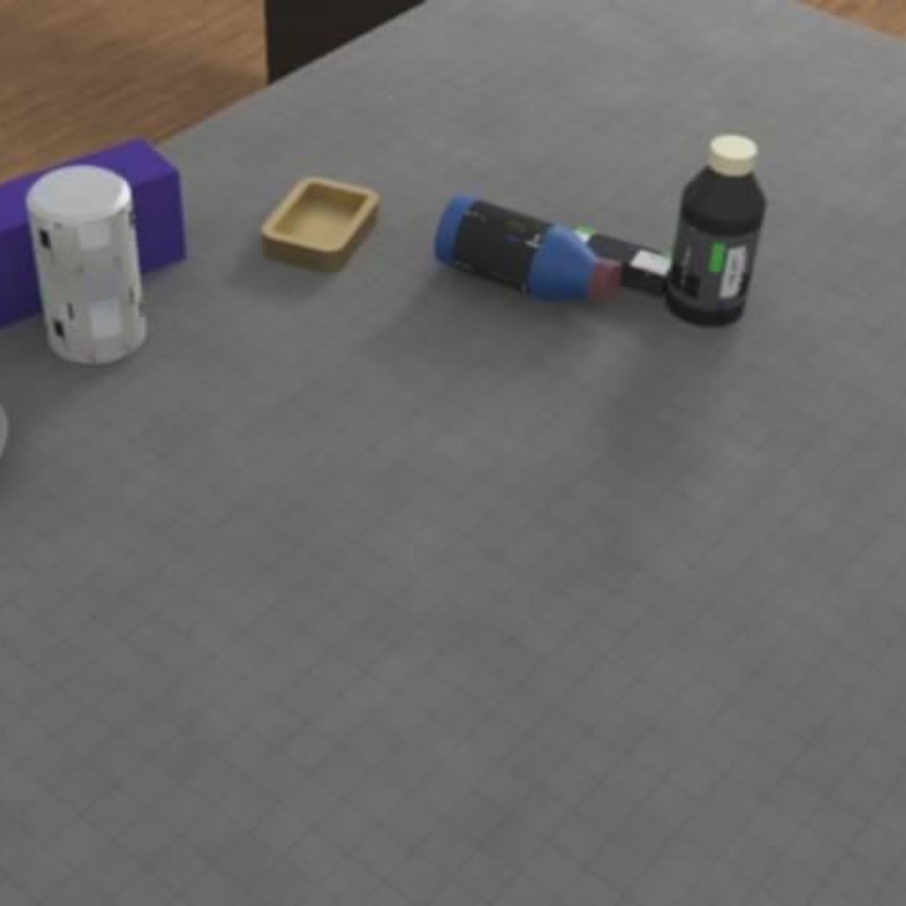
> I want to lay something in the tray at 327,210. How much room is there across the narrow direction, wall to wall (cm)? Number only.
5
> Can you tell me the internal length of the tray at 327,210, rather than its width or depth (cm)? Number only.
7
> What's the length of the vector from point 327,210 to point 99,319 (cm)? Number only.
24
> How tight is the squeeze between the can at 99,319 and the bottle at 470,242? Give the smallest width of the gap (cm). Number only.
22
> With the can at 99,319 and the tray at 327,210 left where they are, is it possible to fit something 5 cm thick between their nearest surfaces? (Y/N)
Y
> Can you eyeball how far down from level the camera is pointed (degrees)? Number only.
42
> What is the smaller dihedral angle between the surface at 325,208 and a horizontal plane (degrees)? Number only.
2
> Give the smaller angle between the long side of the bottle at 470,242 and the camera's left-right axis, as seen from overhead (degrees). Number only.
29
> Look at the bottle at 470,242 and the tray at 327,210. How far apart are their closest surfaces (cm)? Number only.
6
